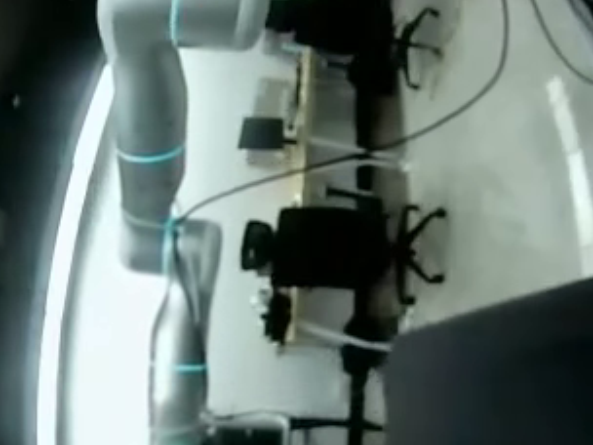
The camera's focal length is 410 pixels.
Check whether the distance from the camera to the spot at x=556, y=188 exceeds 6 feet. Yes or no?
no
Distance from camera to the spot at x=30, y=141: does it exceed 4 feet? Yes or no?
yes
depth of the spot at x=494, y=10
Measure in feet. Round it.
Maybe 6 feet.
How far away does the spot at x=118, y=442 sit from the point where this was shot (feet)? Round it.
9 feet from the camera.
How far is the spot at x=209, y=159 to the spot at x=118, y=442 (feet)? Round it.
Roughly 8 feet.
